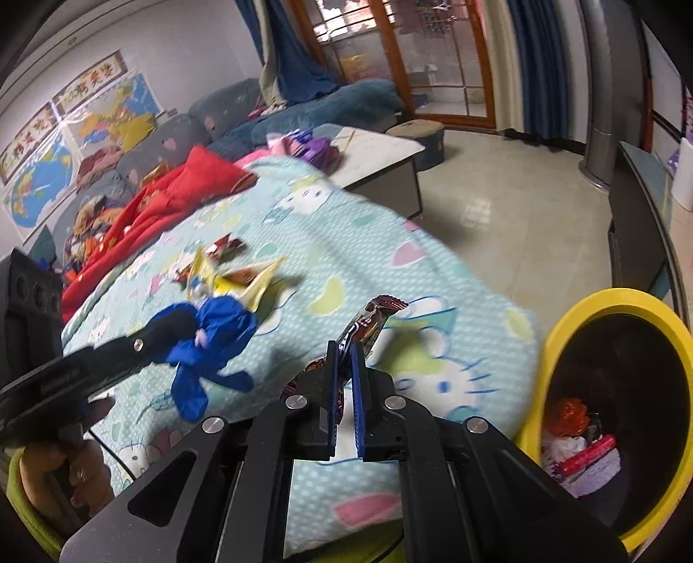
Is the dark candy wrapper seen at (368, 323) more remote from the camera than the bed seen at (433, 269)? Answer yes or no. no
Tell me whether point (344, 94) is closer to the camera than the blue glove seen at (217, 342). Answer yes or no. no
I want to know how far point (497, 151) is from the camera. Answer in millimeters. 1355 mm
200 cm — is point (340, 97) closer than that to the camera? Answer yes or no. yes
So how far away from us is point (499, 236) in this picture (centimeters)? 92.8 cm
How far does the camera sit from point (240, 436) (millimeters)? 66 mm
